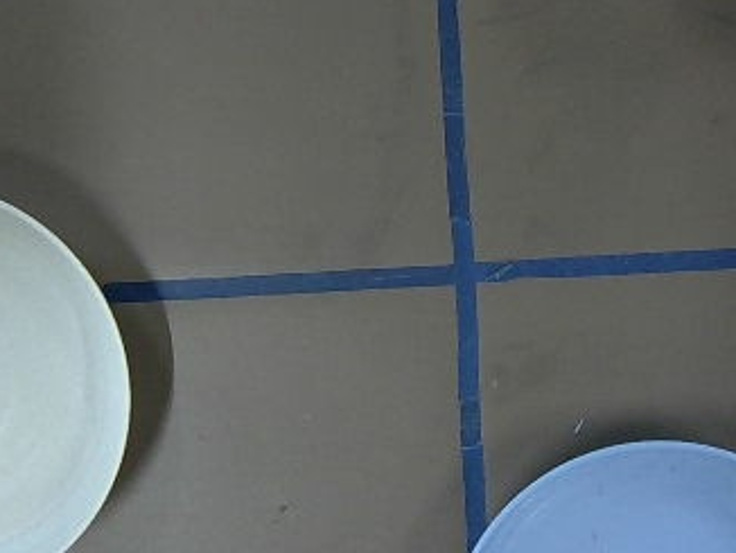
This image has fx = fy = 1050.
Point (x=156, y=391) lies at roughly 20.4 inches from the camera.
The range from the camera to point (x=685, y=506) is 19.9 inches.
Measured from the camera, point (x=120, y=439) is 19.7 inches away.
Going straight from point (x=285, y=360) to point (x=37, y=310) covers 4.7 inches.
